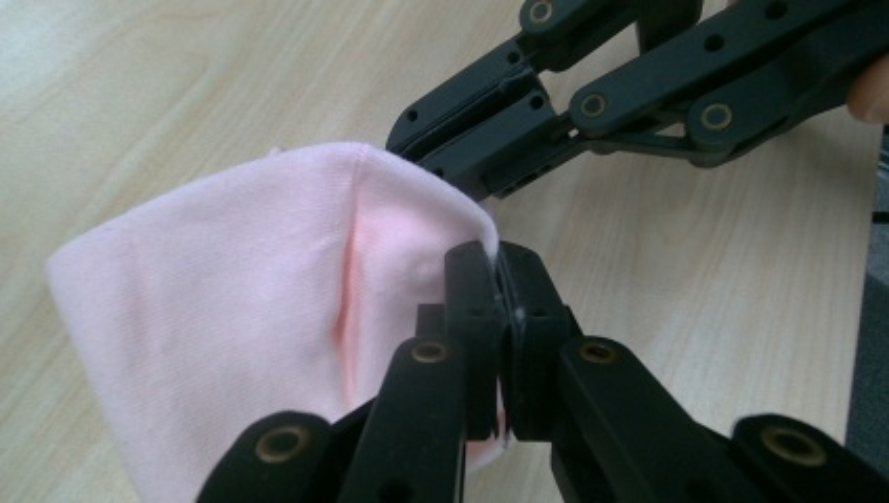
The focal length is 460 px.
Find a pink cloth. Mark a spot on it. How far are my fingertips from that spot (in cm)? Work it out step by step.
Where the fingertips would meet: at (483, 282), depth ≈ 11.4 cm
Pink cloth: at (240, 294), depth ≈ 8.9 cm
Ahead = object depth - fingertip depth = 8.9 - 11.4 = -2.5 cm
Right of the fingertips ≈ -5.0 cm
Down from the fingertips ≈ 0.1 cm
Straight-line distance = √(ahead² + right² + down²) = √((-2.5)² + (-5.0)² + 0.1²) = 5.6 cm
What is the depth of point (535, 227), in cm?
14.8
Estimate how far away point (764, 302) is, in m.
0.159
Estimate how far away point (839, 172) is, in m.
0.186
